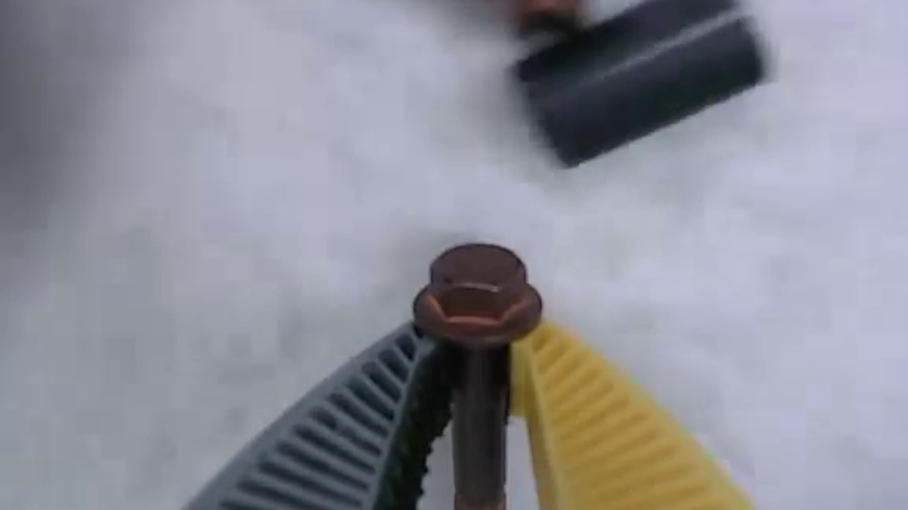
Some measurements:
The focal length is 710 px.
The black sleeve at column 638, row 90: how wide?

2.0 centimeters

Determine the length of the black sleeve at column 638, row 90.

3.8 centimeters

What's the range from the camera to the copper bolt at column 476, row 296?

11.8 centimeters

